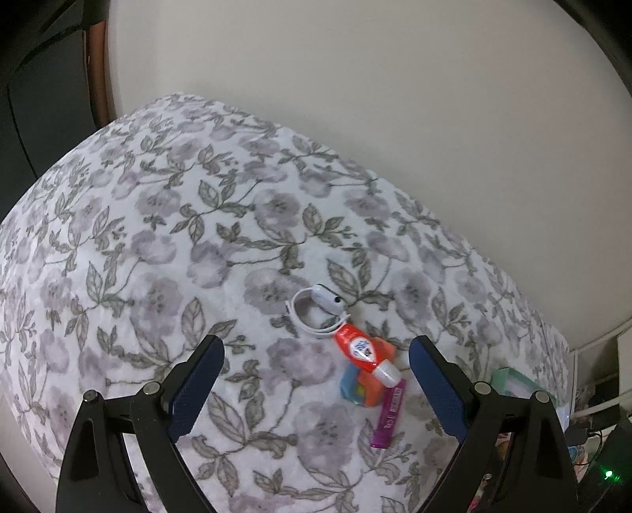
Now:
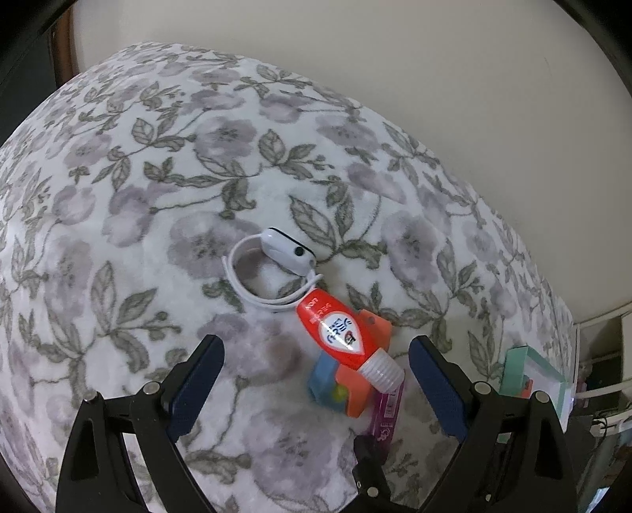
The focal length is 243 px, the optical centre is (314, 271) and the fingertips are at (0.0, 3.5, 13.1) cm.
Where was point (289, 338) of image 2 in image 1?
[328, 355]
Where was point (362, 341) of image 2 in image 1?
[375, 354]
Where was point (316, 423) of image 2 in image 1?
[344, 413]
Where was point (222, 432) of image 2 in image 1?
[279, 417]
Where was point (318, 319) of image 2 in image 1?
[348, 341]
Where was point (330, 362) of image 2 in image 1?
[355, 369]
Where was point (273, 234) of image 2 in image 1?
[320, 288]
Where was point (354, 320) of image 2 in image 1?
[370, 342]
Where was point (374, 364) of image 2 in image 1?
[382, 368]
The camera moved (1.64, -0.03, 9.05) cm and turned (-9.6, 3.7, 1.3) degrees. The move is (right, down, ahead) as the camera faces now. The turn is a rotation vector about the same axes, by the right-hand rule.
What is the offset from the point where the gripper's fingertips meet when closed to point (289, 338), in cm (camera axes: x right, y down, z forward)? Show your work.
Match in image 1: (328, 355)
Lens distortion: too large to triangulate
Depth by eye ≈ 15.9 cm
Right of the camera = (x - centre x) × depth / focal length = (289 - 314) × 15.9 / 243 = -1.6 cm
Down from the camera = (y - centre y) × depth / focal length = (338 - 271) × 15.9 / 243 = 4.4 cm
Offset = (right, down, depth) - fingertips = (-1.6, 4.4, 15.9) - (0.0, 3.5, 13.1) = (-1.6, 0.9, 2.8) cm
Between the fingers? no
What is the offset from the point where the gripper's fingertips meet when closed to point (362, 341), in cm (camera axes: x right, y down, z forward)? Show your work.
Match in image 1: (375, 354)
Lens distortion: too large to triangulate
Depth by eye ≈ 12.9 cm
Right of the camera ≈ 2.6 cm
Down from the camera ≈ 3.9 cm
Offset = (right, down, depth) - fingertips = (2.6, 3.9, 12.9) - (0.0, 3.5, 13.1) = (2.6, 0.4, -0.2) cm
Between the fingers? maybe
